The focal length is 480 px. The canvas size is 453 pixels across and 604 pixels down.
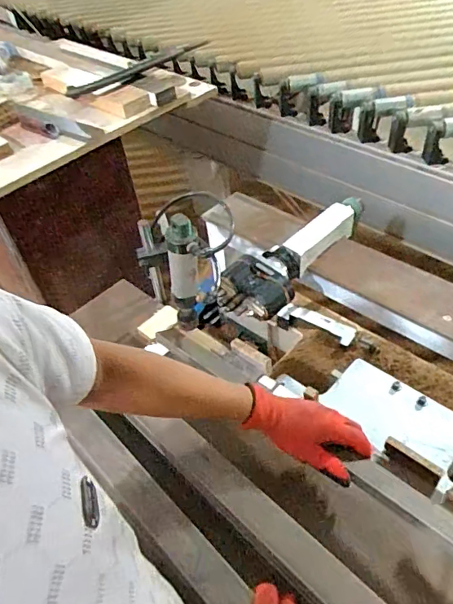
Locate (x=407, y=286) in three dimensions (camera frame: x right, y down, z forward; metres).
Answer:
(0.369, -0.032, 0.967)

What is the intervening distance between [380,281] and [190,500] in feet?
1.973

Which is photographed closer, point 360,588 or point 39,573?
point 39,573

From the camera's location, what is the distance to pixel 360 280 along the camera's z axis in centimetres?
99.5

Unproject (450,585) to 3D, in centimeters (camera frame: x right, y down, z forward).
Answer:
(27.6, 34.9, 58.4)

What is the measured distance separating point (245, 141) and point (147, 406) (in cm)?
136.5

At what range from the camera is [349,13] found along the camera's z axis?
242.8cm

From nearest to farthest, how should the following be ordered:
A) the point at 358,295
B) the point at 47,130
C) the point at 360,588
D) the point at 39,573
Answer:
the point at 39,573 → the point at 360,588 → the point at 358,295 → the point at 47,130

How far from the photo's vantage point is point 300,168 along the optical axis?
5.330 feet

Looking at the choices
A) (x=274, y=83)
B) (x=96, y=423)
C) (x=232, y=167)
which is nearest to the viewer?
(x=96, y=423)

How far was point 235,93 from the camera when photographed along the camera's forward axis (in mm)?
1637

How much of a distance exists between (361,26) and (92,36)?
1348 millimetres

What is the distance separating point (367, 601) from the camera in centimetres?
51.7

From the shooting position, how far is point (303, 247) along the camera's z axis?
1061 mm

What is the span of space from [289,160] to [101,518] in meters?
1.494

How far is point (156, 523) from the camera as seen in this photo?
61.5 cm

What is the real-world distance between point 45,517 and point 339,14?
283.6 centimetres

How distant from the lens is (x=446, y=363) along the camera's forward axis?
1099mm

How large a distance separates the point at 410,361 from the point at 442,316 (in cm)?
23.6

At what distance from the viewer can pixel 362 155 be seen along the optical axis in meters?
1.415

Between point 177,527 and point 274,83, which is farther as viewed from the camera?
point 274,83

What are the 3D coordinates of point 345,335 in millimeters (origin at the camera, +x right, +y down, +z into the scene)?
(288, 82, 1146)

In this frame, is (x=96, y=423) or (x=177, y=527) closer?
(x=177, y=527)
